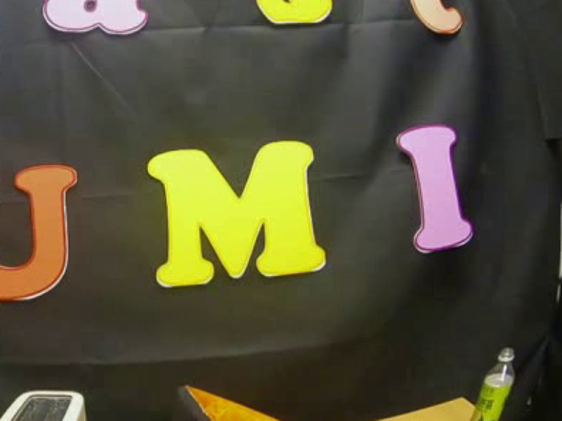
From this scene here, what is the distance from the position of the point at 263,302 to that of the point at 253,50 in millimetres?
545

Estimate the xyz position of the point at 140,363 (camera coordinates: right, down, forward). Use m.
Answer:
(-0.236, 0.321, 0.766)

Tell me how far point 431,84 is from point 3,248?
969 mm

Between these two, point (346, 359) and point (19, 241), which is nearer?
point (19, 241)

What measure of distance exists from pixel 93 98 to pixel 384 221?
24.79 inches

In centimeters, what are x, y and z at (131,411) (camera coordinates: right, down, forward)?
(-24.4, 43.6, 75.5)

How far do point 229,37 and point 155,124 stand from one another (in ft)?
0.840

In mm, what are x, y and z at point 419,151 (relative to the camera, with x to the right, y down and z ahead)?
(303, -130, 931)

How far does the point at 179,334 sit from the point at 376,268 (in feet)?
1.339

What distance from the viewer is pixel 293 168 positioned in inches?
34.46

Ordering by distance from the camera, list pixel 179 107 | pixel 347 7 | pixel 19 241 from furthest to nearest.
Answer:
1. pixel 347 7
2. pixel 179 107
3. pixel 19 241

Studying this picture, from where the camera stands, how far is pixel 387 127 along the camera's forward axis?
92.7 cm

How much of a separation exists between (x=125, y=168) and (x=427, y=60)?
718 mm

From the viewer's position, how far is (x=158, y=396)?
0.773m

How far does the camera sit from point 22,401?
1.861 ft

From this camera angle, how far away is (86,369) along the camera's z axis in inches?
28.92

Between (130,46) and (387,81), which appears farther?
(387,81)

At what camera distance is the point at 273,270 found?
0.852 metres

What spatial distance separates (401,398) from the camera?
931mm

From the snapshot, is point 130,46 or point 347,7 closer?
point 130,46

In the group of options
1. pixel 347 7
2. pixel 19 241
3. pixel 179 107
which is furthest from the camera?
pixel 347 7

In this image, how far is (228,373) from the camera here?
814mm

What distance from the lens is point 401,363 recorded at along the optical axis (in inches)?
36.54
